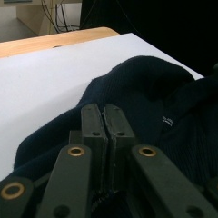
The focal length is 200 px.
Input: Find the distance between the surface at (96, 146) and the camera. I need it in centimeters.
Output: 8.2cm
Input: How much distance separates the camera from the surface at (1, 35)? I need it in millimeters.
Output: 1576mm
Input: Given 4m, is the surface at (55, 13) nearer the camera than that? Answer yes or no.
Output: Yes
